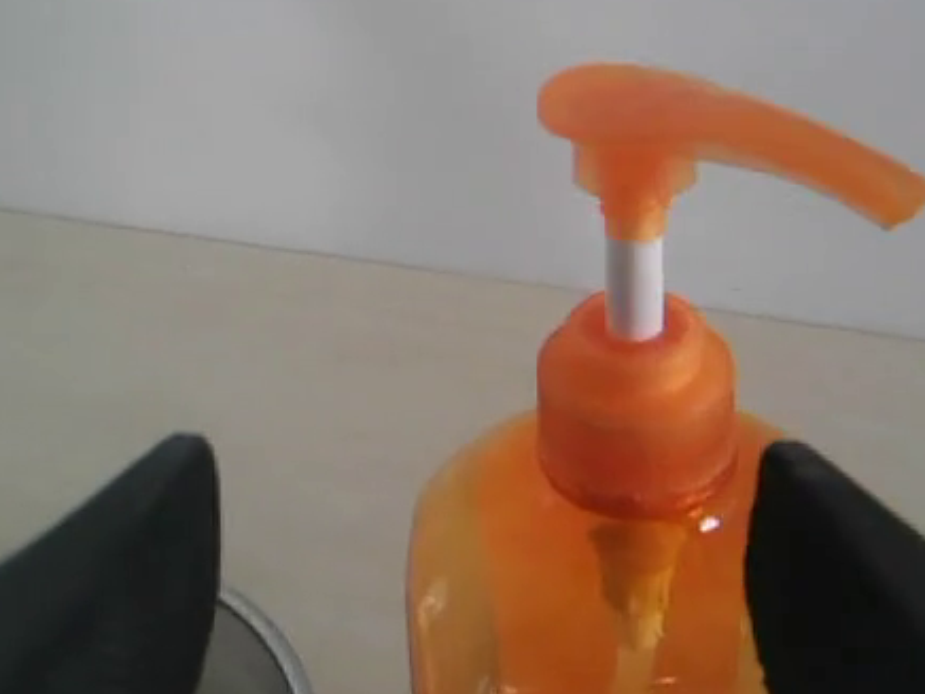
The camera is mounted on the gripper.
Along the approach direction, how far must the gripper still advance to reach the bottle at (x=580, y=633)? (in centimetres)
Approximately 5.2 centimetres.
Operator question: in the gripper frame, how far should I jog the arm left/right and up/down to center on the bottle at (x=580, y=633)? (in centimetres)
Move the gripper 1.6 centimetres to the right and 6.4 centimetres down.
